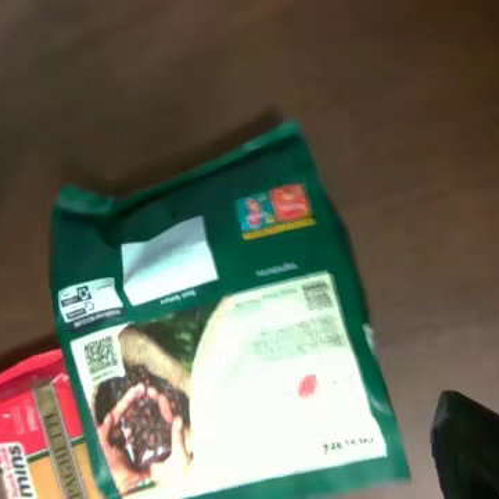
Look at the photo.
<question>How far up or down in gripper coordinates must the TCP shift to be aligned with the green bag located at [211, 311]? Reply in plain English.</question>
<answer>It's 7.9 cm down.</answer>
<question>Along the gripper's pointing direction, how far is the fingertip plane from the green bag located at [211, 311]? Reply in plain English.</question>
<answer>Around 16.4 cm to go.</answer>
